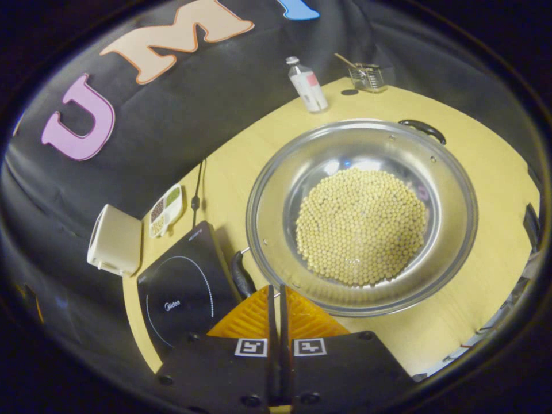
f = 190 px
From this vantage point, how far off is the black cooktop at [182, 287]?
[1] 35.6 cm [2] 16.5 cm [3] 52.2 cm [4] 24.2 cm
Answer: [4]
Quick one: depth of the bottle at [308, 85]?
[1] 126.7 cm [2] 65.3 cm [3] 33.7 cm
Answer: [3]
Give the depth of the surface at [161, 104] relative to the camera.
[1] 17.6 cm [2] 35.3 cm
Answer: [2]
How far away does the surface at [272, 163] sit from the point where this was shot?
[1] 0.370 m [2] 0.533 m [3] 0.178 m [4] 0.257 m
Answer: [4]
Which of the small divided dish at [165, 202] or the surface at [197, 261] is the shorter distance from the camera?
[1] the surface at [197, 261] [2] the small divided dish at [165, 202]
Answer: [1]
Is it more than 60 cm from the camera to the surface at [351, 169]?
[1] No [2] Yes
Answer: [1]
